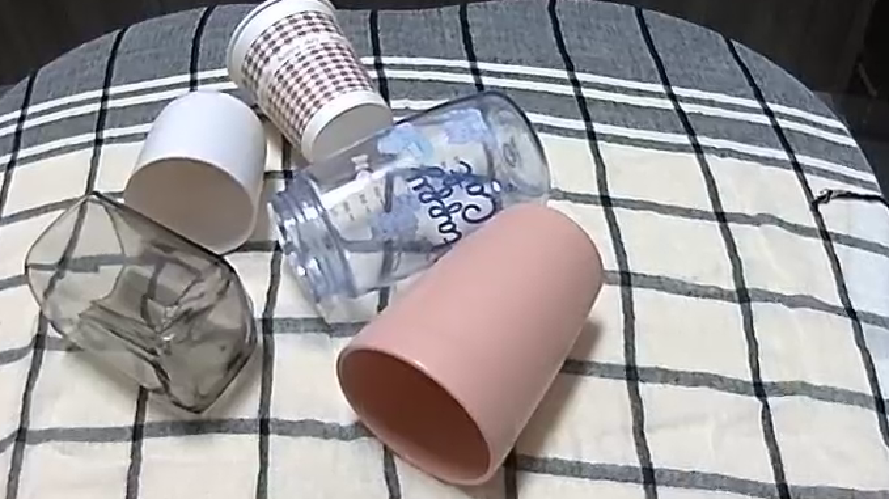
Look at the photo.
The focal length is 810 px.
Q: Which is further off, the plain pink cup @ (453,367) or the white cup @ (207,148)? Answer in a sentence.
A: Between the plain pink cup @ (453,367) and the white cup @ (207,148), the object deeper in the scene is the white cup.
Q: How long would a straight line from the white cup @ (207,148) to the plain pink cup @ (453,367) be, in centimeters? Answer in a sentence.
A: Measured in 3D, the distance from the white cup @ (207,148) to the plain pink cup @ (453,367) is 17.6 cm.
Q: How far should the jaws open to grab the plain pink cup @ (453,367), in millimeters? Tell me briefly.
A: In reality, the plain pink cup @ (453,367) is 65 mm wide.
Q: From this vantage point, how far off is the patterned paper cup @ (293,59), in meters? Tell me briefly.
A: The depth of the patterned paper cup @ (293,59) is 0.414 m.
